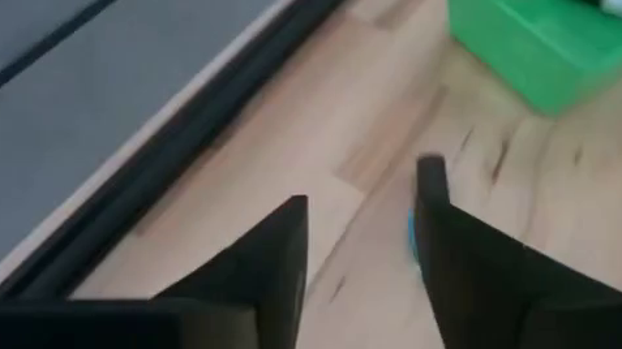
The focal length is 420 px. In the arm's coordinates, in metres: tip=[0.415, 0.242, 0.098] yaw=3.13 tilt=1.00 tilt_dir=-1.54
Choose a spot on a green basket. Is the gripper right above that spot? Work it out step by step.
Green basket: at (557, 47)
Spot straight below the gripper: (367, 314)
Offset right in the picture: about 0.100 m
Offset up in the picture: about 0.107 m
Picture right, in the arm's axes = (cos(yaw), sin(yaw)) = (cos(3.13), sin(3.13)) = (-1.000, 0.012)
Picture up, in the arm's axes = (-sin(yaw), cos(yaw)) = (-0.012, -1.000)
Move = offset right * picture right + offset up * picture up = 0.100 * (-1.000, 0.012) + 0.107 * (-0.012, -1.000) = (-0.101, -0.106) m
Target = tip + move = (0.415, 0.242) + (-0.101, -0.106) = (0.314, 0.136) m
Length of the move = sqrt((-0.101)^2 + (-0.106)^2) = 0.146 m
Lined up (within 0.02 m)? 0.146 >= 0.02, so no
